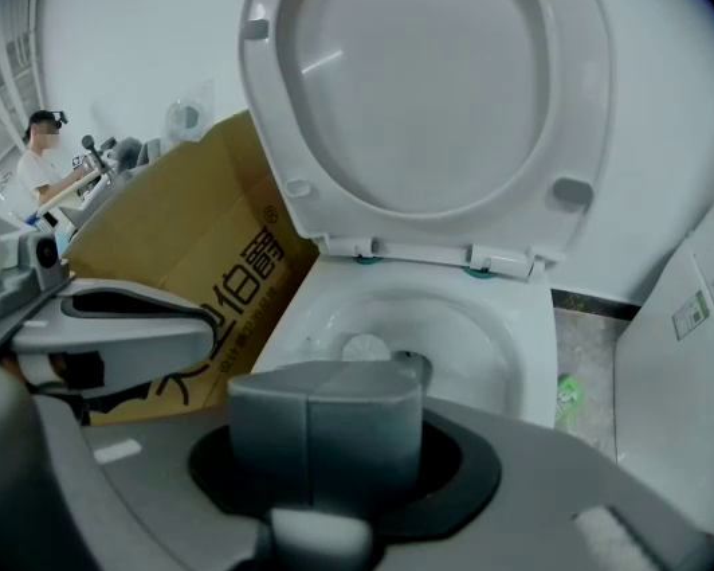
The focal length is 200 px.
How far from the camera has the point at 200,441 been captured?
0.137 feet

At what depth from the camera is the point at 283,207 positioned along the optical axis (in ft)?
1.269

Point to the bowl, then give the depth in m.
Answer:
(448, 331), 0.311 m

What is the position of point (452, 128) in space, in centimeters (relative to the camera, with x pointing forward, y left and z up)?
(15.1, -8.9, 14.4)

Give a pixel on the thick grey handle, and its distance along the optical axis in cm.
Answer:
(328,417), 4.9 cm

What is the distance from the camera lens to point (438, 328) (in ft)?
1.058

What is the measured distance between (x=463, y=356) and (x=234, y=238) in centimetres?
42.6

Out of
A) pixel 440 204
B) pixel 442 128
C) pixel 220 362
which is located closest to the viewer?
pixel 442 128

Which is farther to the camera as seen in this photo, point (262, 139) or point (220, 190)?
point (220, 190)

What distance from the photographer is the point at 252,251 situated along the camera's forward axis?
340mm

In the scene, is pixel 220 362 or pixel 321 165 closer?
pixel 321 165

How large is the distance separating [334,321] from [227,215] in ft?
0.828

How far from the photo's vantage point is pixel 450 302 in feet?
0.911

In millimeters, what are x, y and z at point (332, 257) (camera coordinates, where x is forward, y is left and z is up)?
(348, 43, 49)

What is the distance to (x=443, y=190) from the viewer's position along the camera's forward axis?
0.196 m

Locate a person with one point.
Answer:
(46, 156)

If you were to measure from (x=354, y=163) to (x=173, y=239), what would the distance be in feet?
0.858

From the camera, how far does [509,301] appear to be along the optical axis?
0.218 metres

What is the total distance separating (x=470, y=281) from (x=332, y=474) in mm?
264

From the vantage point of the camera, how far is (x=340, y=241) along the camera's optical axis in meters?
0.296
